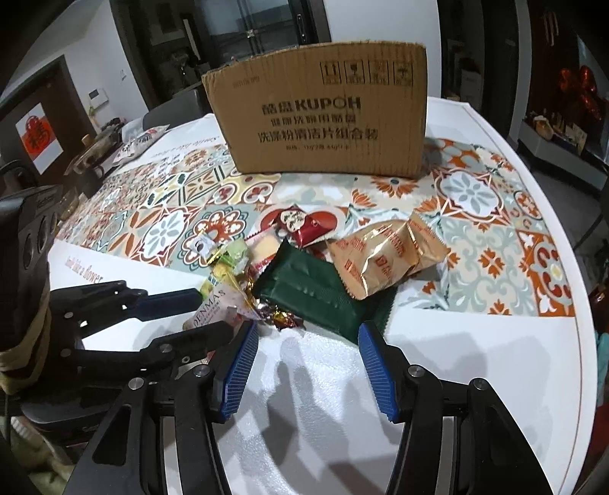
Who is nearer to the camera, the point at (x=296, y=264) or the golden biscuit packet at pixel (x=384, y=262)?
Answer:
the golden biscuit packet at pixel (x=384, y=262)
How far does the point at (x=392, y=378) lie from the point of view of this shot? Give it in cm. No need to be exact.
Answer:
around 8 cm
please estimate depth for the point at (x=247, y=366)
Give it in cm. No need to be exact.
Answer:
around 10 cm
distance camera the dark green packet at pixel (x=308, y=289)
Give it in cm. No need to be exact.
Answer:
around 15 cm
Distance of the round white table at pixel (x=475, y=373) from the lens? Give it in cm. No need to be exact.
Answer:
around 12 cm
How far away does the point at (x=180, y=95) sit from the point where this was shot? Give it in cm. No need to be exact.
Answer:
around 70 cm
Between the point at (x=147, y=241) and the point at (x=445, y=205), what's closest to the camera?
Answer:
the point at (x=445, y=205)
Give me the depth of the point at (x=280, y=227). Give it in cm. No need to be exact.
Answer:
around 22 cm
